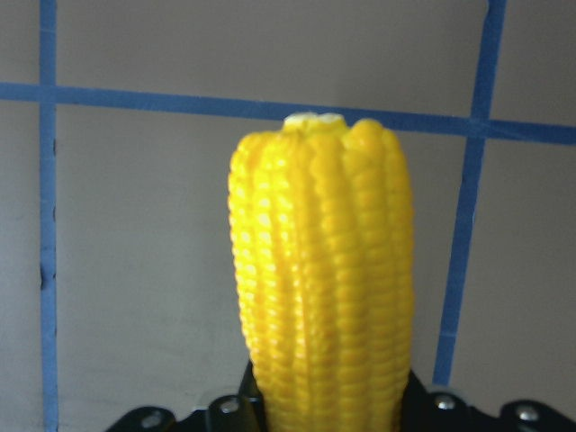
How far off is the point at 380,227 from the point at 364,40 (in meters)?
0.149

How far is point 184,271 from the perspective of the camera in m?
0.246

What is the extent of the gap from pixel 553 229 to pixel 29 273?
1.002 ft

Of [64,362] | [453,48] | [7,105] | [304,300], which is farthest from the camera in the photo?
[64,362]

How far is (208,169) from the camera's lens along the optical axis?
23.5cm

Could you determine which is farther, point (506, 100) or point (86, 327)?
point (86, 327)

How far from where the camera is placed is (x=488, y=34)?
211 mm

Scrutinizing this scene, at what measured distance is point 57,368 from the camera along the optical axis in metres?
0.264

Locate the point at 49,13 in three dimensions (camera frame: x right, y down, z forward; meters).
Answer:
(-0.135, -0.112, 0.230)

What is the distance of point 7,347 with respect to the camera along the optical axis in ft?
0.869

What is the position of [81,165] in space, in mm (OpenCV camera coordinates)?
(-122, -29, 241)

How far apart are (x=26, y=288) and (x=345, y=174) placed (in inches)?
9.59

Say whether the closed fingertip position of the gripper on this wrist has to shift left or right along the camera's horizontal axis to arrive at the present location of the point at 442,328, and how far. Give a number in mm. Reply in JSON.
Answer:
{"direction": "right", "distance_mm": 74}

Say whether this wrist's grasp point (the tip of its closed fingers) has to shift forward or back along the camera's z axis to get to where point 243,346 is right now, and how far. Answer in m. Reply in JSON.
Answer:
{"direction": "forward", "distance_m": 0.090}

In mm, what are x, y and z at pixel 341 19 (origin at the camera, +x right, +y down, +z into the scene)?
(26, -102, 216)

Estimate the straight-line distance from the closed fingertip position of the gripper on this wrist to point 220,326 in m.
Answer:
0.104

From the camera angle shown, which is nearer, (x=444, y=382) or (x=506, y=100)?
(x=506, y=100)

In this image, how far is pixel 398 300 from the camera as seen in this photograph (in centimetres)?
10.8

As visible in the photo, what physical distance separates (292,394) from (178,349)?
0.538ft

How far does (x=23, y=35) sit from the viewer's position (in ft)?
0.763

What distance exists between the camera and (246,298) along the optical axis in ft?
0.366

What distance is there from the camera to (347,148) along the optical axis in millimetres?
101

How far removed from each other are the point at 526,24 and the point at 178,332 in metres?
0.254

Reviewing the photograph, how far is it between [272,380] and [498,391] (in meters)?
0.187

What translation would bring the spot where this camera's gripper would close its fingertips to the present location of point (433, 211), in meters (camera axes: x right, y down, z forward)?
(0.065, -0.061, 0.067)

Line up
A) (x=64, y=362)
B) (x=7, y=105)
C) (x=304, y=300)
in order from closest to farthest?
(x=304, y=300), (x=7, y=105), (x=64, y=362)
